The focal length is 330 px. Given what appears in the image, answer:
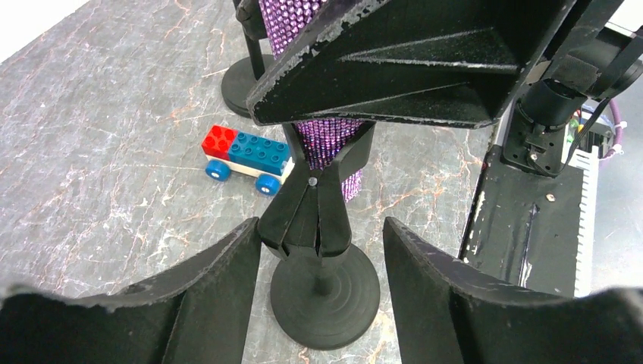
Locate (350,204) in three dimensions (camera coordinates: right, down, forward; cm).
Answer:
(2.8, 2.5, 38.3)

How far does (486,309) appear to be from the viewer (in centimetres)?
5.4

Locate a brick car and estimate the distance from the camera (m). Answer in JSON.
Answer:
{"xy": [246, 155], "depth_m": 0.358}

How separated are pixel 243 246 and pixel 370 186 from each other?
29.4 cm

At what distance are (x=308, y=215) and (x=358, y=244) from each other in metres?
0.236

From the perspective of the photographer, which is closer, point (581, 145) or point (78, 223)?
point (78, 223)

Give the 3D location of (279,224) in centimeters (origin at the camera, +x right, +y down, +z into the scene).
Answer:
(-1.9, 1.6, 13.1)

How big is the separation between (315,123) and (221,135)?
0.880 ft

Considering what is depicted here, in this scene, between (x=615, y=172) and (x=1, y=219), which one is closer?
(x=1, y=219)

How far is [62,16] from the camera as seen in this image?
547 mm

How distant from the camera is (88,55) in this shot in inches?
19.69

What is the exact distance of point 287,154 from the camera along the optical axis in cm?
36.2

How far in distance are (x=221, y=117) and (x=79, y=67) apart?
0.811 ft

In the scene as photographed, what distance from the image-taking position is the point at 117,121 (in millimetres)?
438

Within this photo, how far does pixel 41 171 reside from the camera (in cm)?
39.7

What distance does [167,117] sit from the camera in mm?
443

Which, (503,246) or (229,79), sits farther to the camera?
(229,79)

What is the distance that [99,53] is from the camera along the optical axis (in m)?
0.503
